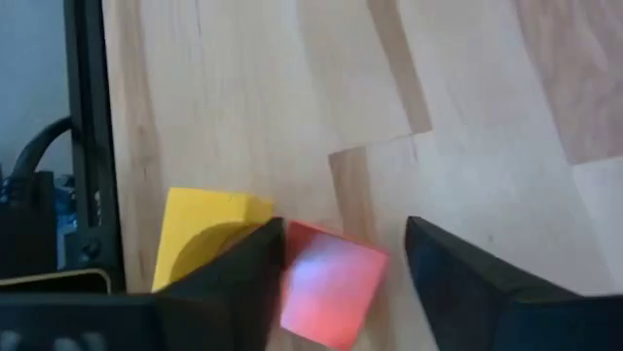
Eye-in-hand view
(1) In the camera image, if the gripper moves a little to the left, is it moving toward or away from the yellow block at (210, 234)?
Solution: Toward
(2) To slide the small red block at (331, 283) toward the yellow block at (210, 234), which way do I push it, right or left, from the camera's view?
Solution: Left
